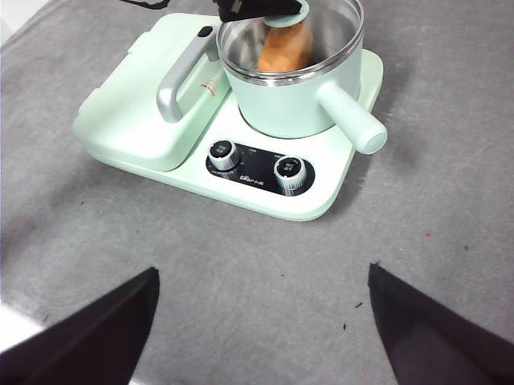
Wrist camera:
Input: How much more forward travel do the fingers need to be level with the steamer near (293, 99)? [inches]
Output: ~10.6 inches.
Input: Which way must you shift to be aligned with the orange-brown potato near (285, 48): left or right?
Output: Right.
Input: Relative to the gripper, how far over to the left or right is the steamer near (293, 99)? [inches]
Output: 1.2 inches to the right.
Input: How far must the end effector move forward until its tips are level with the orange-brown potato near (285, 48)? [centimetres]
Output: ~30.6 centimetres.
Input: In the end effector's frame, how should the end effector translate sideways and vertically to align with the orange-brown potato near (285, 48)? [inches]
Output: 0.9 inches to the right / 2.9 inches up.
